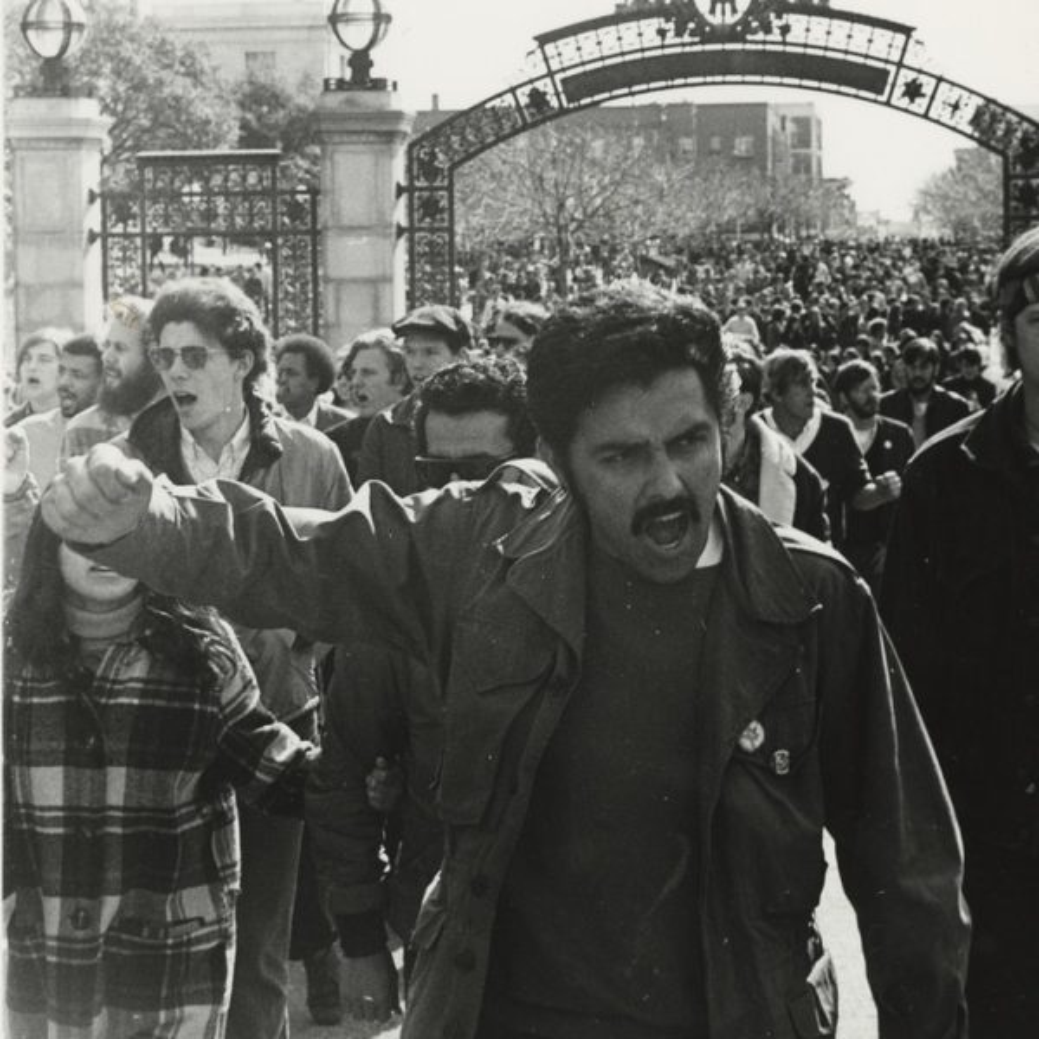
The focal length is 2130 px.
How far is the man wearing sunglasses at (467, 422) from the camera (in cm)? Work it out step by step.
Edges: (475, 357), (475, 480)
Actual size ≈ 24.9 cm
Apparent size = 480 - 357 = 123 px
Distance from the camera = focal length * actual size / apparent size = 2130 * 24.9 / 123 = 431.2 cm
